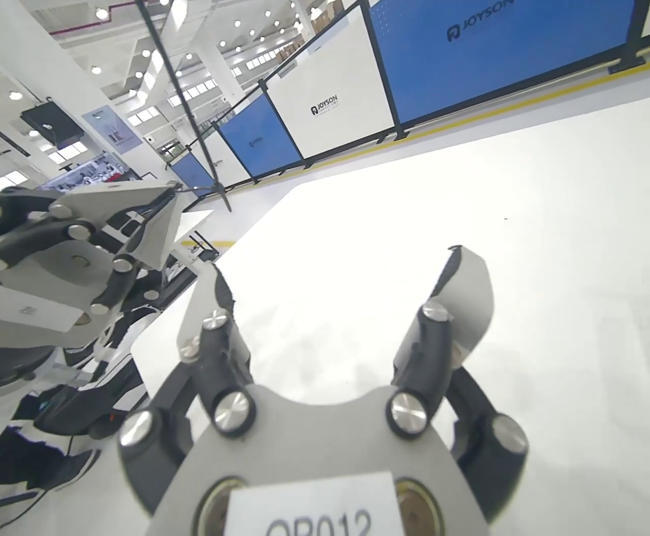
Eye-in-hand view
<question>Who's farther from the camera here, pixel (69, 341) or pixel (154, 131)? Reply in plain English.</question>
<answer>That would be pixel (154, 131).</answer>
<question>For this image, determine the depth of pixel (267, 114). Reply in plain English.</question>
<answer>9.6 feet from the camera.</answer>
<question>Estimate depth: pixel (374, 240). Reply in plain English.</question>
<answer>Approximately 1.1 feet.</answer>
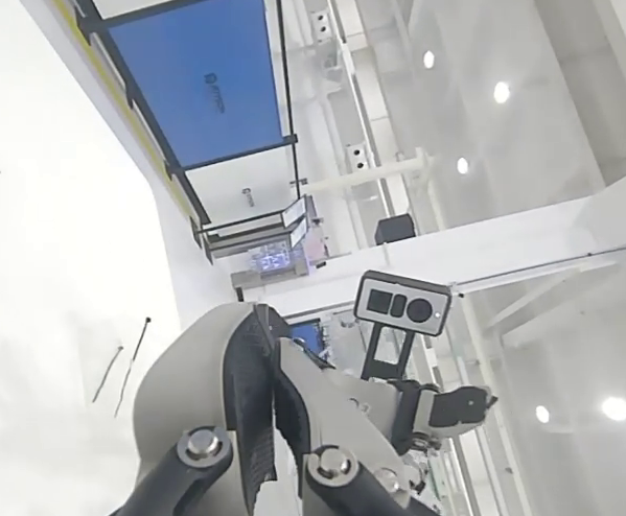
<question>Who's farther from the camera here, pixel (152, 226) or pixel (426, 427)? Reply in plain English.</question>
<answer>That would be pixel (152, 226).</answer>
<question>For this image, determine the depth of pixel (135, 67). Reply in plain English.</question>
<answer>8.6 feet from the camera.</answer>
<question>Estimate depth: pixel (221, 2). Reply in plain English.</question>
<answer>Approximately 8.1 feet.</answer>
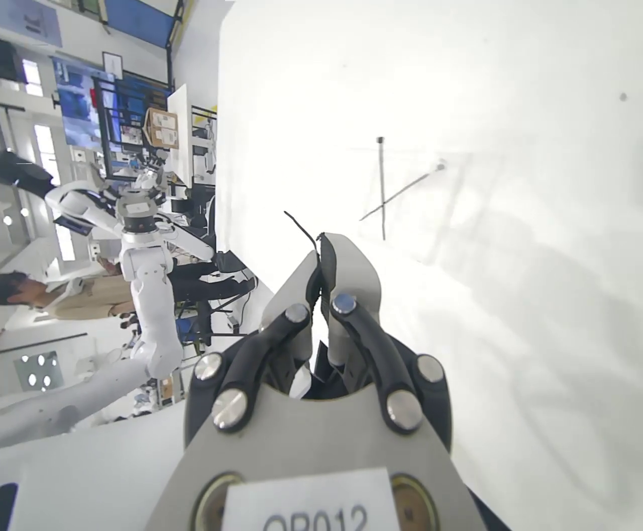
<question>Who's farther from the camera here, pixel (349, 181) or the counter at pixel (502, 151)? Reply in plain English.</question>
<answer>That would be pixel (349, 181).</answer>
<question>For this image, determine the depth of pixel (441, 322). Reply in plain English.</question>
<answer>0.7 feet from the camera.</answer>
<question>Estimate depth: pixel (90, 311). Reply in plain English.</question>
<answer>Approximately 5.0 feet.</answer>
